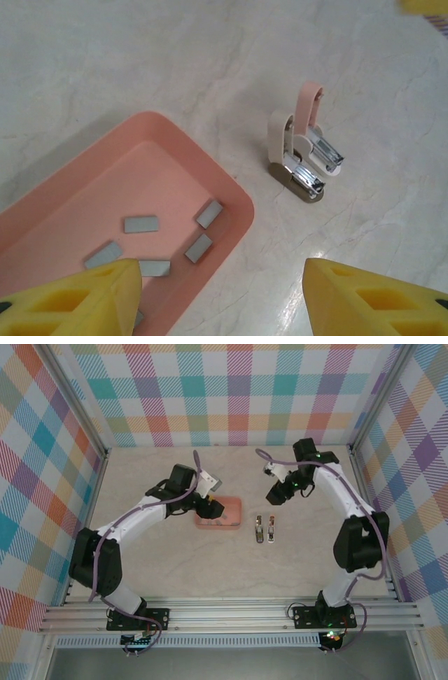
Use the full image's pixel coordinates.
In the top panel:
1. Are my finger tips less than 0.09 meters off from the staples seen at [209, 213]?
no
